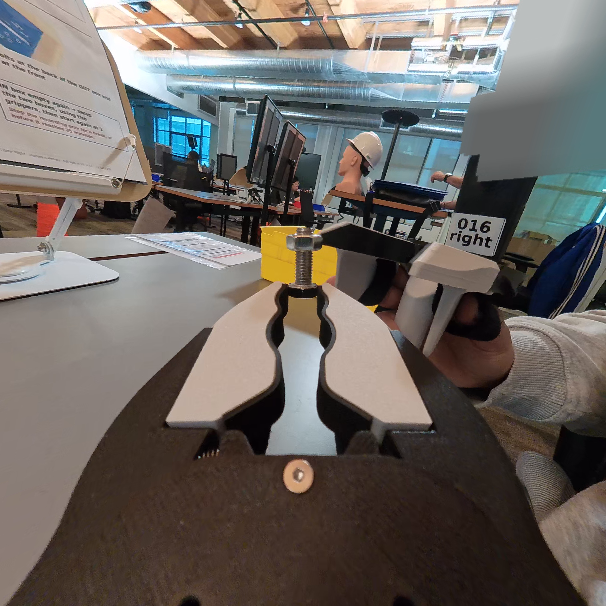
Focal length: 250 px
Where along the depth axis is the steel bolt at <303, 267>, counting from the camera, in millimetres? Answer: About 134 millimetres.
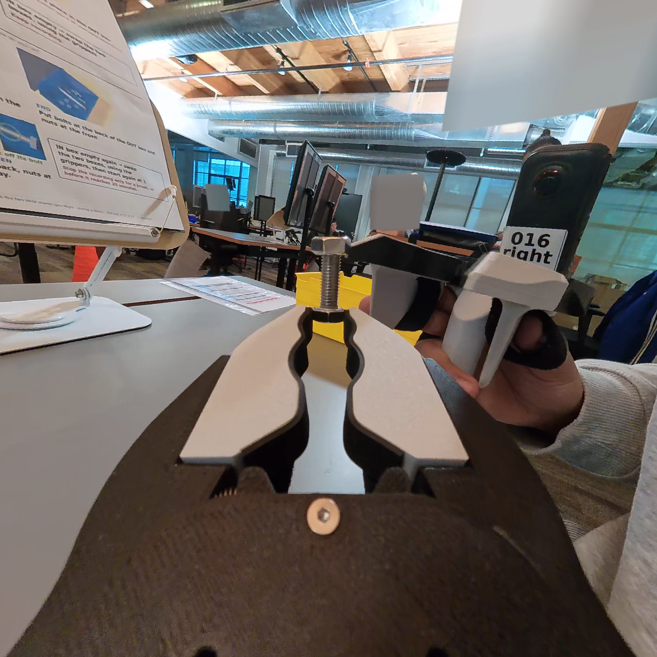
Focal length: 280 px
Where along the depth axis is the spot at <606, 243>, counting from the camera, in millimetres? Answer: About 4730 millimetres.
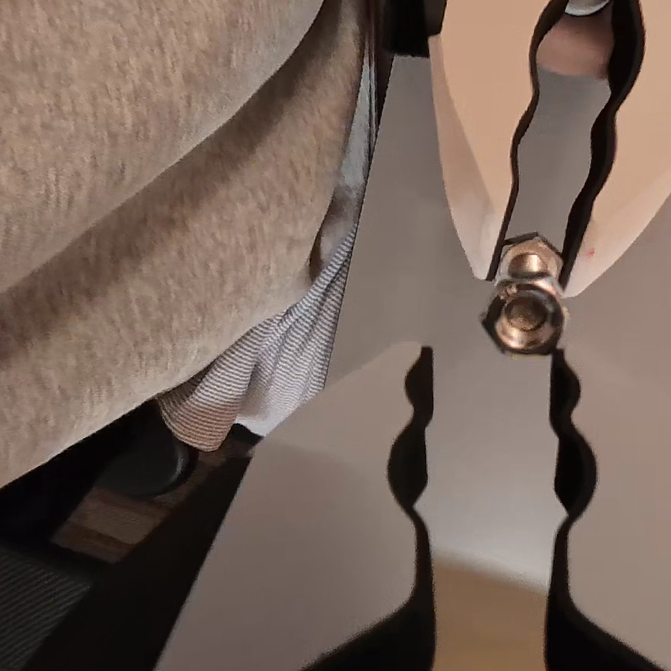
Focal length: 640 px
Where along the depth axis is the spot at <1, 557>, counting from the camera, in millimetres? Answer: About 412 millimetres.
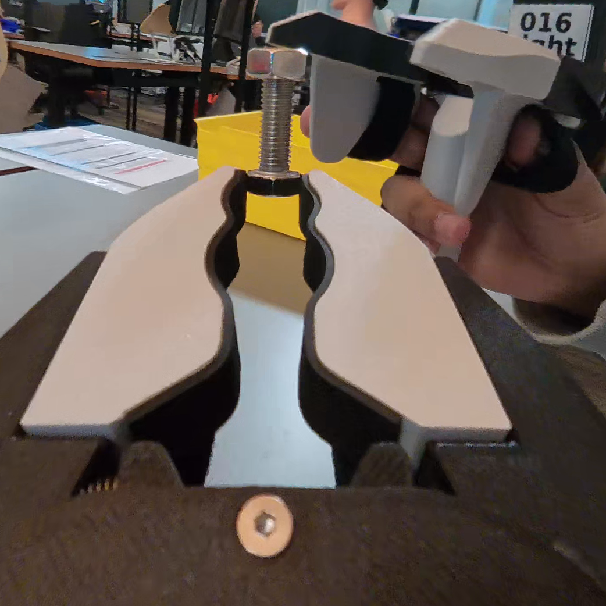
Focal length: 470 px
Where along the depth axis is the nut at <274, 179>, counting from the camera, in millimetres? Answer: About 128 millimetres.
